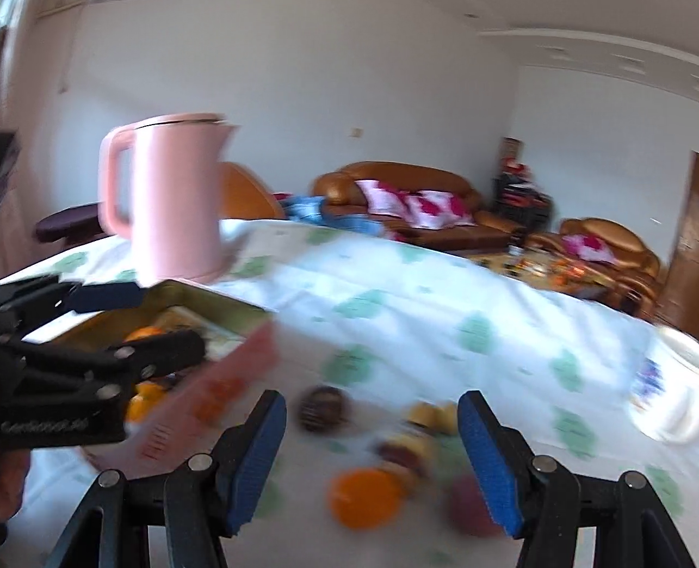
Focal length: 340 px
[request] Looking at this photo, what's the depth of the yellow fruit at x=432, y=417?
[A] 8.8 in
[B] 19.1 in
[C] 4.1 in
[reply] [A]
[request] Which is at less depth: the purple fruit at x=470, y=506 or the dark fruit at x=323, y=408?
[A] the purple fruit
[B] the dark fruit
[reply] [A]
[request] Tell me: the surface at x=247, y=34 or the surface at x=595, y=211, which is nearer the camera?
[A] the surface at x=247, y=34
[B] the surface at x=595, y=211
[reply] [A]
